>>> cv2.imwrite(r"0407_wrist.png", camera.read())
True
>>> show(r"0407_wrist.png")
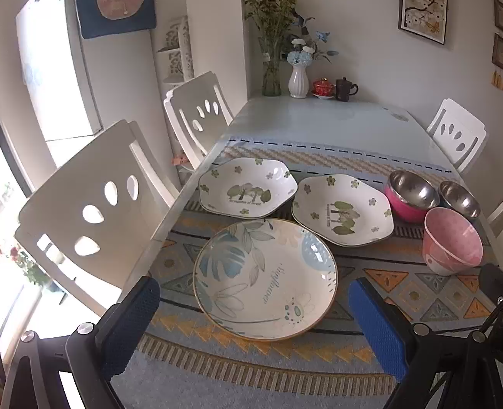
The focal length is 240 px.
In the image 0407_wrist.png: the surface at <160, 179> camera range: 54.5 centimetres.
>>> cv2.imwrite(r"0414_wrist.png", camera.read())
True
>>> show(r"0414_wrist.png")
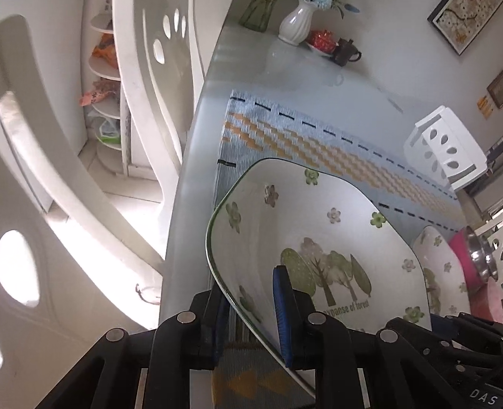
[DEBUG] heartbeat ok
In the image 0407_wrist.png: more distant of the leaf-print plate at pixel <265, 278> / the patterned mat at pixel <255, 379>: The leaf-print plate.
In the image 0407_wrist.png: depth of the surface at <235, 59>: 85.6 centimetres.
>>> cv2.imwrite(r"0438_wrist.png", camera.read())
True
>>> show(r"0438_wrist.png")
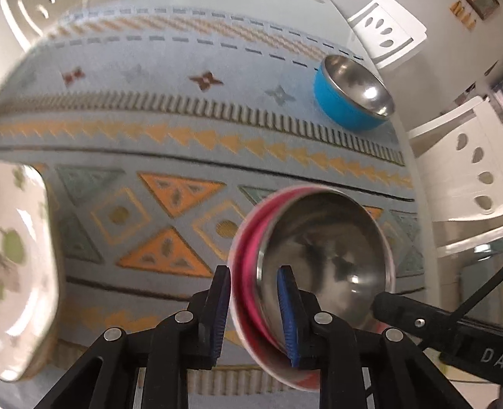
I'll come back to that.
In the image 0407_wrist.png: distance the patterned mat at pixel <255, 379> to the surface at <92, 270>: 34.2 centimetres.
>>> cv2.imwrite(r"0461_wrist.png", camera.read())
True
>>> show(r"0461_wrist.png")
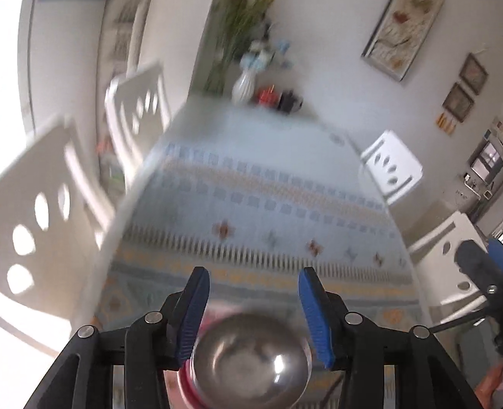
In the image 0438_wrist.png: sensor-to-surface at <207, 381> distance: 15.6 centimetres.
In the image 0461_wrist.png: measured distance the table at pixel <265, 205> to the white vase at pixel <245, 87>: 63.1 centimetres.
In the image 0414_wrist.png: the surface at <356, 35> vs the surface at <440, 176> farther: The surface at <356, 35>.
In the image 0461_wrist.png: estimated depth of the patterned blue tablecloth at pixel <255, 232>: 48.1 centimetres.
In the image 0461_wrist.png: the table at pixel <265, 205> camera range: 54.8 centimetres.
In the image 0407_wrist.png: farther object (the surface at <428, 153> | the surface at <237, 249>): The surface at <428, 153>.
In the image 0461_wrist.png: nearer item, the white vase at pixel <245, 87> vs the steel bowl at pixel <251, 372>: The steel bowl.
